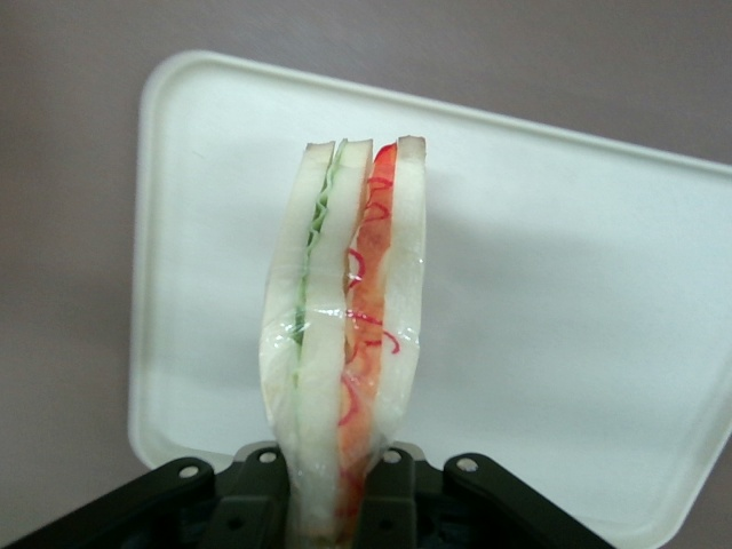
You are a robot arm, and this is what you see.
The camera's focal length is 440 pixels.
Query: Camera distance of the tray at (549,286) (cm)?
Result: 26.4 cm
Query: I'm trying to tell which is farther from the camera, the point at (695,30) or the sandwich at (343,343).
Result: The point at (695,30)
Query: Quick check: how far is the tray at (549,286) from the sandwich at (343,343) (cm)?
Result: 18.0 cm
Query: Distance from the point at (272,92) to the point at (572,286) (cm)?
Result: 20.3 cm
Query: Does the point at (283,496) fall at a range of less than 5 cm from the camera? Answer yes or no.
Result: No
